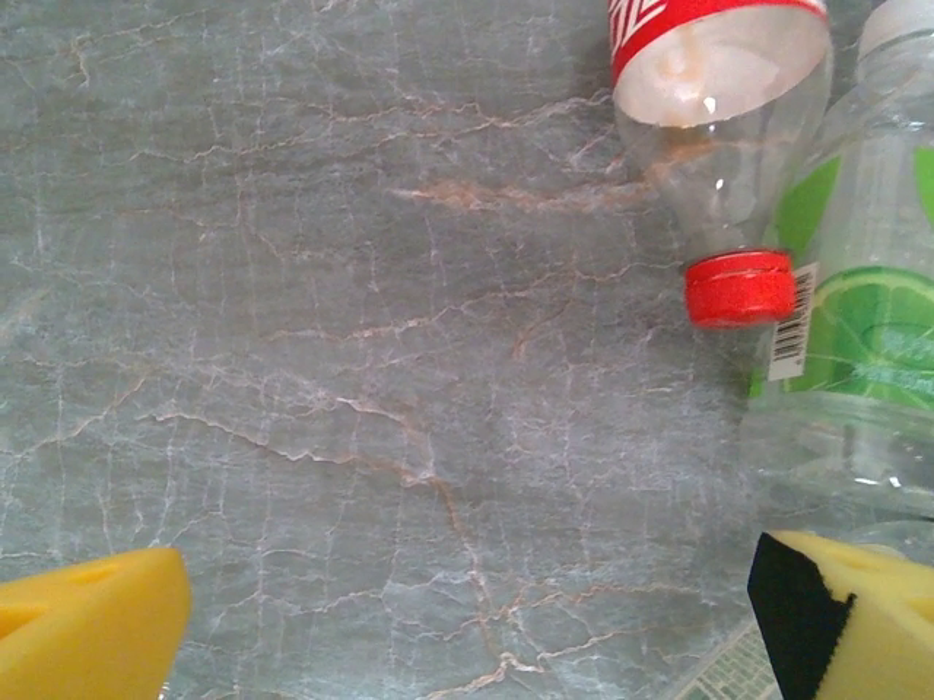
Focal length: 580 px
If this photo were rotated 180 degrees, which side would the red-capped bottle at pixel x=721, y=91 be on, left or right?
left
In an upside-down mirrored copy of this picture, flipped only top to bottom, which half holds the lime-labelled bottle at pixel x=838, y=423: left or right?
right
